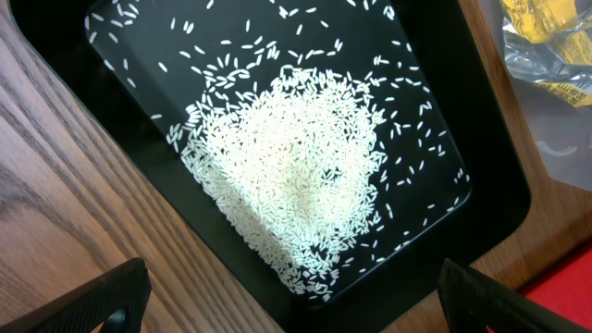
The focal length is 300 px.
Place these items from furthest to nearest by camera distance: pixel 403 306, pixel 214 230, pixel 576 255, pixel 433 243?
pixel 576 255 > pixel 433 243 > pixel 403 306 > pixel 214 230

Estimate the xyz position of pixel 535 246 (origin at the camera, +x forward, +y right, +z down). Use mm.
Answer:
(272, 218, 72)

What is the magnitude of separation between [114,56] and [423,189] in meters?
0.222

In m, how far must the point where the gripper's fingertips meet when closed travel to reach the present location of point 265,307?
0.103

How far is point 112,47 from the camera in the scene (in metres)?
0.166

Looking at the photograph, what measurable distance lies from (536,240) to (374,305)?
0.175 m

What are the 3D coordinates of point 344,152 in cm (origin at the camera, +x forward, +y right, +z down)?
(20.6, 3.3, -1.1)

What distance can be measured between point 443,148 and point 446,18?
0.092m

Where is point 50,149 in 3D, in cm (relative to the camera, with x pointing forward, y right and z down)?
(17.3, -14.3, -1.1)

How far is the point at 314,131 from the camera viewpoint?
19.8 centimetres

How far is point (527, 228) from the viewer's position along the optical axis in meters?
0.265

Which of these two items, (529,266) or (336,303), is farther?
(529,266)

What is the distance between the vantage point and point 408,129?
21.3 cm

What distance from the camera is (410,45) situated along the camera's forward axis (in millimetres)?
200

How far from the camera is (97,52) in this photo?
16.5 centimetres

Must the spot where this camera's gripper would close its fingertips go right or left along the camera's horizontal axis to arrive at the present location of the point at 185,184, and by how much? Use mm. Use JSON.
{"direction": "left", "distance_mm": 67}

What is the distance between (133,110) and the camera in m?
0.172

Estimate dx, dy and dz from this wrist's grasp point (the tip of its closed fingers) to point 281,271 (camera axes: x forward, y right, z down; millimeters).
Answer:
(123, -10, 42)

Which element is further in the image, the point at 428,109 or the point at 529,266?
the point at 529,266

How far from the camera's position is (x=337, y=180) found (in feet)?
0.689

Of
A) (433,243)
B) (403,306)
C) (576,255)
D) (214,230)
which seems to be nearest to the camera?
(214,230)

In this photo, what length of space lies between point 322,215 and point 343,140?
0.180ft

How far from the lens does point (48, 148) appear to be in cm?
17.3

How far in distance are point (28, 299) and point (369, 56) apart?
10.60 inches

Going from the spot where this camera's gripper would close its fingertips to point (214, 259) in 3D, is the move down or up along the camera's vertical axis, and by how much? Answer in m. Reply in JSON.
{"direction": "down", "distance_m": 0.030}

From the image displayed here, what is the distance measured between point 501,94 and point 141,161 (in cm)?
25.2

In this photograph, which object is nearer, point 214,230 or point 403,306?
point 214,230
